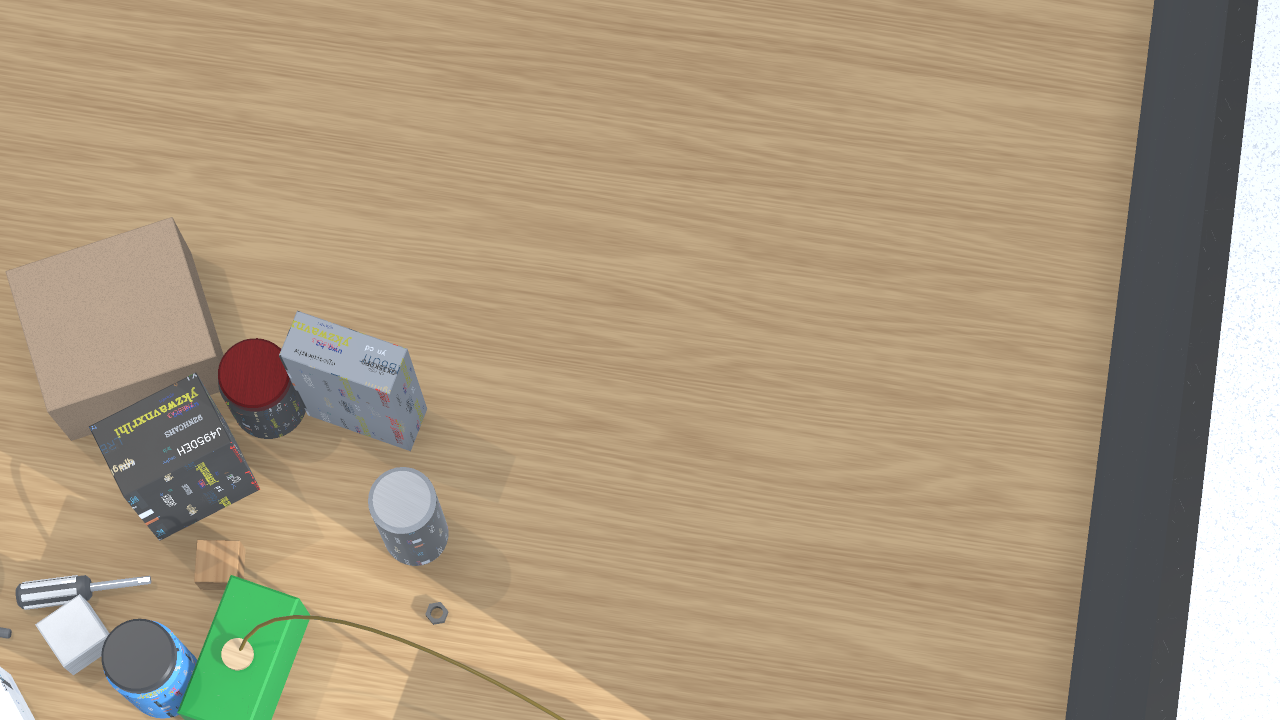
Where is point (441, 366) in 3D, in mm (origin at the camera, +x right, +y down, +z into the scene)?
(-165, 5, 2470)

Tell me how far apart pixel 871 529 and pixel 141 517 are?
58.8 cm

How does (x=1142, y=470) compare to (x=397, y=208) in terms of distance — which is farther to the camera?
(x=397, y=208)

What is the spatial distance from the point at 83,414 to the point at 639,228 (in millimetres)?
484

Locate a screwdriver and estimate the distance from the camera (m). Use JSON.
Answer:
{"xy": [66, 590], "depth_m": 2.402}

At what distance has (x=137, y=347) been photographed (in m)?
2.376

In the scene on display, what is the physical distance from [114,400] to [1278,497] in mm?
1362

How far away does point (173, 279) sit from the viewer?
2390 mm

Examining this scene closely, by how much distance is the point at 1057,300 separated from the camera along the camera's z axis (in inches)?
97.56

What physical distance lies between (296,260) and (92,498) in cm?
26.0

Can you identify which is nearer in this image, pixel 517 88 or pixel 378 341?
pixel 378 341

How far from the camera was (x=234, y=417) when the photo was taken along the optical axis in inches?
95.56

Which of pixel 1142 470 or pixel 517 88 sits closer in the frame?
pixel 1142 470

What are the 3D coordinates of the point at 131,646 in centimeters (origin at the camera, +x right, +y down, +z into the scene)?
(-39.0, 21.9, 228.0)

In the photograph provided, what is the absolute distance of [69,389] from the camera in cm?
236.7

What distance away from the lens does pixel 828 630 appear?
2407 millimetres

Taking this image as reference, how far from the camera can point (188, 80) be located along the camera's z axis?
2.540 metres

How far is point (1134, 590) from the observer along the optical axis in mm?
2061
